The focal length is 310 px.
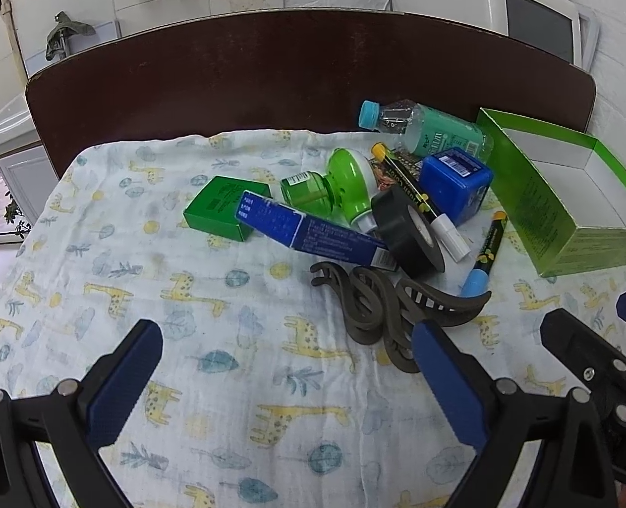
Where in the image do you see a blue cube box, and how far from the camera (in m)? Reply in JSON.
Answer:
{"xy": [456, 183], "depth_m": 0.226}

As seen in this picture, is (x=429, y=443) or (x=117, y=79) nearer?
(x=429, y=443)

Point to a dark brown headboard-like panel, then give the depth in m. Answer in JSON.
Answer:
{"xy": [310, 71], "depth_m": 0.273}

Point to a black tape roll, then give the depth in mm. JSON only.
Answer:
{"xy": [410, 235], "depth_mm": 179}

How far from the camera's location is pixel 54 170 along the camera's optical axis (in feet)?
1.043

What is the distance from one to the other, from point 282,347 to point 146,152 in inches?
10.98

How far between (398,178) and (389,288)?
124 mm

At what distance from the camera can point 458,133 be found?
0.272m

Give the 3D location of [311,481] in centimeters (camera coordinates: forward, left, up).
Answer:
(13.4, -0.2, -12.6)

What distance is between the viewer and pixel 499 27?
0.252m

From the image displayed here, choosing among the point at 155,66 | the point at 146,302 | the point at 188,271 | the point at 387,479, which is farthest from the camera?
the point at 155,66

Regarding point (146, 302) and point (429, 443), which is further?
point (146, 302)

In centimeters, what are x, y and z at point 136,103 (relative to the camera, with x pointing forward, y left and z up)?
(27.6, 20.3, 17.2)

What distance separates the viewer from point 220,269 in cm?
22.7

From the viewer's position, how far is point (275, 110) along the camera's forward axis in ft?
0.996

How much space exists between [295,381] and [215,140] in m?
0.263

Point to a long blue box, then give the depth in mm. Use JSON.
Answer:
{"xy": [310, 233], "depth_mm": 139}

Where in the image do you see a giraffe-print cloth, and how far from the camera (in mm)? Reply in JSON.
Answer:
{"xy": [211, 359], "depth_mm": 181}

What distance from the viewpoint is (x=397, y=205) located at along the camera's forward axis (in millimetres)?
187

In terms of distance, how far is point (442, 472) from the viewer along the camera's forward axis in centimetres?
13.3

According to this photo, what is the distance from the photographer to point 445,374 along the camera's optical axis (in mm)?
83

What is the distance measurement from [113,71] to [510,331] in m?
0.461

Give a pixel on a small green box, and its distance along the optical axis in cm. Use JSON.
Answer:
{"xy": [224, 206], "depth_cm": 24.8}
